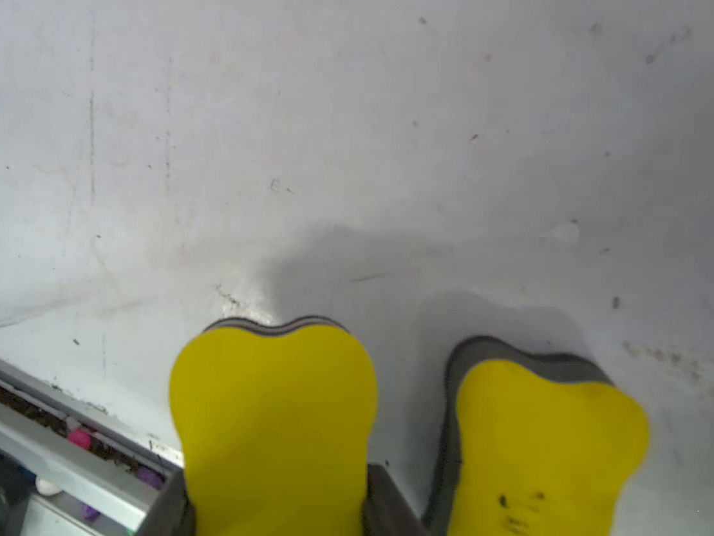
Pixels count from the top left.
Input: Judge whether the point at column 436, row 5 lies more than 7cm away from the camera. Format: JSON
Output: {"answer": true}
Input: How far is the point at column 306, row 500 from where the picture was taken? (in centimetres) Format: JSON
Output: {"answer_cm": 8.1}
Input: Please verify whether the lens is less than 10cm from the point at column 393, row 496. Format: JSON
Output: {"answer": true}
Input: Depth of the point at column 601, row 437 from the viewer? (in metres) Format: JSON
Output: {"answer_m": 0.108}
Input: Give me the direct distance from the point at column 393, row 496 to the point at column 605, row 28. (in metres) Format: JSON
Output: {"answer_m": 0.110}
